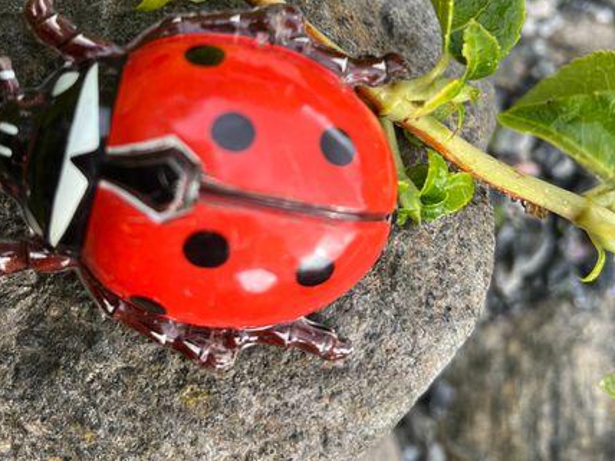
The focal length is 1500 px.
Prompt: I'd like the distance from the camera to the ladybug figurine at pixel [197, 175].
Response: Depth: 28.3 centimetres.

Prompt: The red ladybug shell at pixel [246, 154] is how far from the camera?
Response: 28.8 centimetres, roughly.

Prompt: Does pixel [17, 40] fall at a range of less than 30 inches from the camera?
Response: yes

